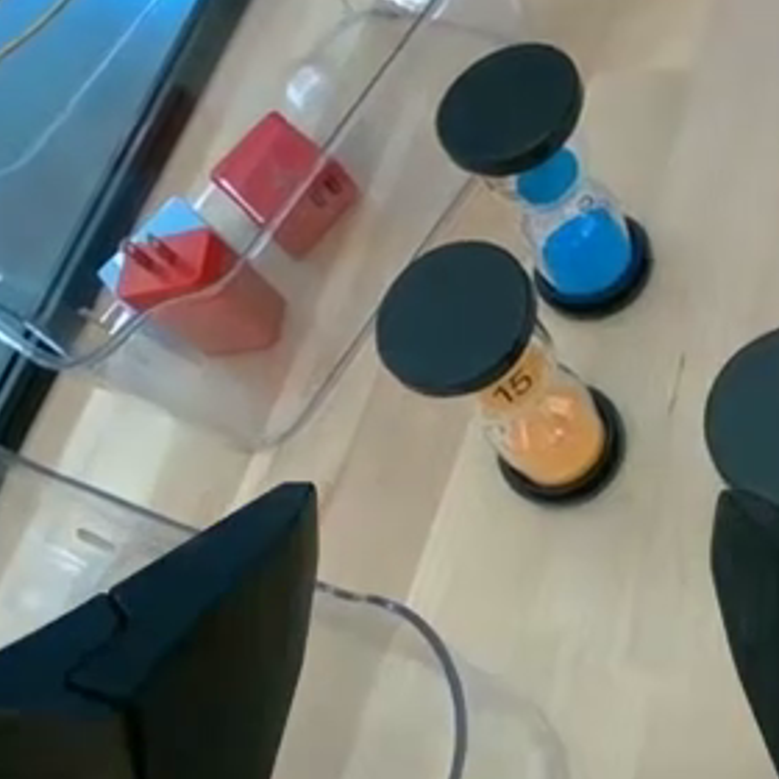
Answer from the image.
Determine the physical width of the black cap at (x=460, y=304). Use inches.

~1.8 inches

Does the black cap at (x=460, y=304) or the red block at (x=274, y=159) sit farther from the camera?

The red block

